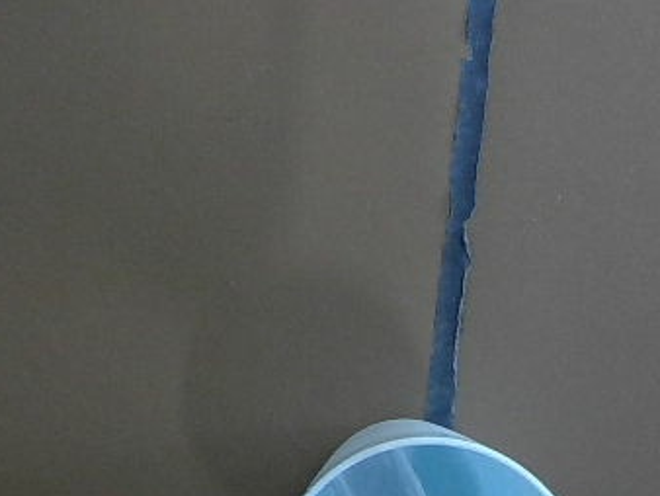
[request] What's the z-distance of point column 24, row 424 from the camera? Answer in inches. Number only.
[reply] 11.9
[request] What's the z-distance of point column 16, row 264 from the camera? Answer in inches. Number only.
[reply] 11.9
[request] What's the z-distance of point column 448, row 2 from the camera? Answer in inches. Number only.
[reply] 12.0
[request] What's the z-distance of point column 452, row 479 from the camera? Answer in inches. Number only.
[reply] 11.5
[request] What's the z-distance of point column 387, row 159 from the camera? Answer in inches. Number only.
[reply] 12.0
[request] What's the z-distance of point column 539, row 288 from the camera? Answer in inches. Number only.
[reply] 11.9
